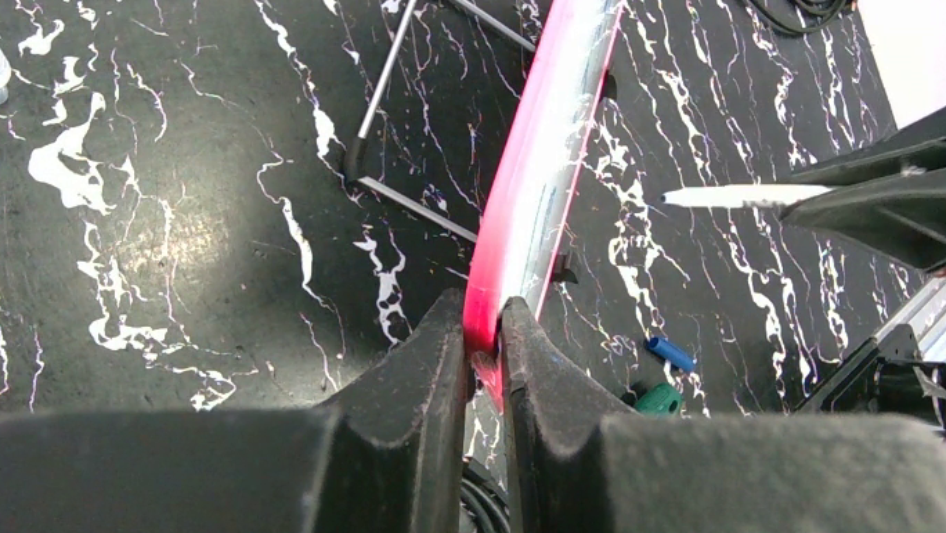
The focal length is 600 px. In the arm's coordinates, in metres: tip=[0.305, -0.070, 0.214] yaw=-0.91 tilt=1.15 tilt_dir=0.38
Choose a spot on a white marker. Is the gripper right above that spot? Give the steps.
White marker: pixel (728, 195)
Going straight down, the gripper lands at: (280, 324)
Gap right in the picture ≈ 0.149 m
Gap up in the picture ≈ 0.055 m
Picture right, in the arm's axes = (cos(yaw), sin(yaw)) = (cos(-0.91), sin(-0.91)) = (0.614, -0.790)
Picture up, in the arm's axes = (-sin(yaw), cos(yaw)) = (0.790, 0.614)
Move = gap right * picture right + gap up * picture up = 0.149 * (0.614, -0.790) + 0.055 * (0.790, 0.614) = (0.135, -0.084) m
Target = tip + move = (0.305, -0.070) + (0.135, -0.084) = (0.440, -0.154) m
Length of the move = sqrt(0.135^2 + (-0.084)^2) = 0.159 m
Lined up (within 0.02 m)? 0.159 >= 0.02, so no
